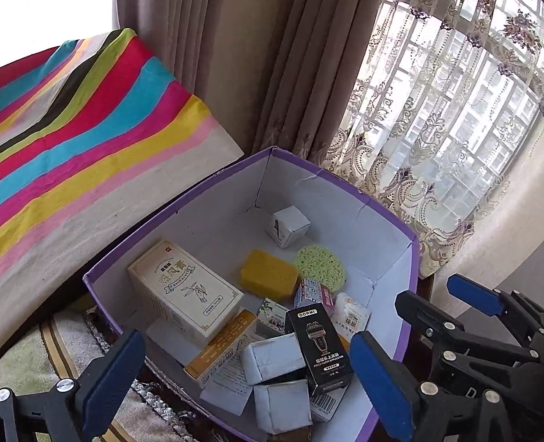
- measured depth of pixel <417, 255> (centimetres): 28.6
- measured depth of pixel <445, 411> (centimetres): 4.7
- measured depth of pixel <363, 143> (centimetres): 95.8
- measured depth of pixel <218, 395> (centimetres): 18.7
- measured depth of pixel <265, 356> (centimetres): 19.1
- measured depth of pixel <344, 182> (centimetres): 34.4
